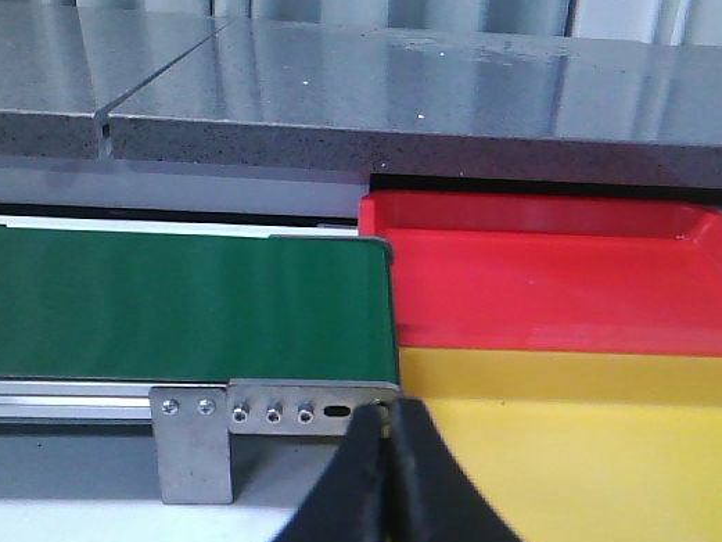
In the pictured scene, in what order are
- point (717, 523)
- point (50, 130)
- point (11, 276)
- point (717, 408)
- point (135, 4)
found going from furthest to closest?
point (135, 4) → point (50, 130) → point (717, 408) → point (11, 276) → point (717, 523)

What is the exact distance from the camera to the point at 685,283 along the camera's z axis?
21.60 inches

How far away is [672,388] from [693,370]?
16 millimetres

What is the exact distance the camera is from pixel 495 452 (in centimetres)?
36.7

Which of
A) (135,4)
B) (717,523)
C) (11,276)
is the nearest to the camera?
(717,523)

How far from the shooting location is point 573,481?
1.146 feet

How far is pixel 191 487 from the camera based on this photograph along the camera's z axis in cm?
32.8

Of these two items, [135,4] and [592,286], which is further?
[135,4]

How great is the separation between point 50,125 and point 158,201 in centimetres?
10.5

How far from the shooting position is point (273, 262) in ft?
1.339

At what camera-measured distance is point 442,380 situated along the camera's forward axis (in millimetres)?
404

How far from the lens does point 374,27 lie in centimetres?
112.1

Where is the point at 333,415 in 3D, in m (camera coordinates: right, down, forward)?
(-0.012, 0.065, 0.310)

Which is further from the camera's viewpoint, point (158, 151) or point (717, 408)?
point (158, 151)

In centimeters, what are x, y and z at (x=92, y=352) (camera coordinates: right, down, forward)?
(-12.3, 3.7, 32.0)

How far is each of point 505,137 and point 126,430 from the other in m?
0.373

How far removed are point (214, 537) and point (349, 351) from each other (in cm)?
10.4

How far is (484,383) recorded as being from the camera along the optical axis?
0.404 meters

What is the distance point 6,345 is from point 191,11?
95.5cm

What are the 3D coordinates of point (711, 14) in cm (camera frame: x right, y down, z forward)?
(58.7, -42.9, 113.0)

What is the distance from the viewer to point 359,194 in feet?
2.013

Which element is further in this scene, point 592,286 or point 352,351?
point 592,286

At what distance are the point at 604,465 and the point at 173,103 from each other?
1.528 feet
